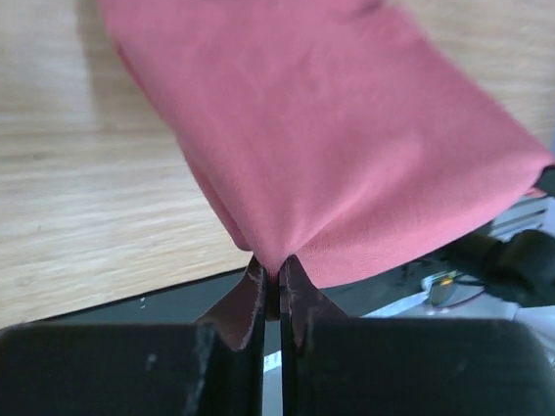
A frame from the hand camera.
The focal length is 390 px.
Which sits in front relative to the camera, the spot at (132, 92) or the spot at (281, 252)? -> the spot at (281, 252)
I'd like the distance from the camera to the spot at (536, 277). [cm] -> 41.3 cm
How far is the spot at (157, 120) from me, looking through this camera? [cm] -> 27.0 cm
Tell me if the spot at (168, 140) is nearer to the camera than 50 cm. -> yep
